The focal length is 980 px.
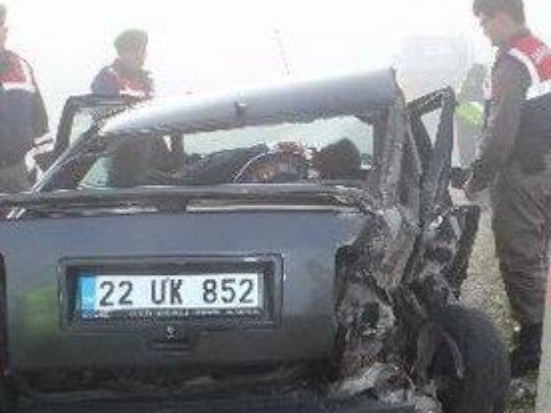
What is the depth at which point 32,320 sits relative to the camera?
2904 mm

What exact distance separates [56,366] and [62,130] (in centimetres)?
226

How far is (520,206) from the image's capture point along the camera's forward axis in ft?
15.5

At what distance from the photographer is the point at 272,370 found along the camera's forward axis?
295 centimetres

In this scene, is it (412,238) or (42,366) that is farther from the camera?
(412,238)

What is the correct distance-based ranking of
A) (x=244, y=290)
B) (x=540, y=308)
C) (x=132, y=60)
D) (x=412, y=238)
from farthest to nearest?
(x=132, y=60), (x=540, y=308), (x=412, y=238), (x=244, y=290)

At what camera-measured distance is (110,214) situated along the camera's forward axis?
10.0 ft

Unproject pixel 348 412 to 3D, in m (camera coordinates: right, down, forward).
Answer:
(0.21, 0.60, 2.82)

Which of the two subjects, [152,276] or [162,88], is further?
[162,88]

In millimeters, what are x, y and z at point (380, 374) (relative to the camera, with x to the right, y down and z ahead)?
(323, 518, 3006)

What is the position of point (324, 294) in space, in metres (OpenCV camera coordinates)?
(0.14, 0.26, 2.87)

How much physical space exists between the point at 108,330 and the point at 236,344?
365mm

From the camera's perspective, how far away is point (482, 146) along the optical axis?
467cm

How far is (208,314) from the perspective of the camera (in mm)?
2876

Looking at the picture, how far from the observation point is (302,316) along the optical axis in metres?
2.85

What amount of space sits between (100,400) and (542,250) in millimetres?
2584

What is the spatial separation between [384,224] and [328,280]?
0.39m

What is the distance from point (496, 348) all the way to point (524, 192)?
1.42 metres

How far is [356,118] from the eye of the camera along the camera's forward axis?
4167 mm

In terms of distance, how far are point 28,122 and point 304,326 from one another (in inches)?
145

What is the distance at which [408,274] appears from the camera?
11.5 feet

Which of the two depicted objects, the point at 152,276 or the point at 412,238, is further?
the point at 412,238

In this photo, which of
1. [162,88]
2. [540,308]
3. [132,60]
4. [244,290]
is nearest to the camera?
[244,290]
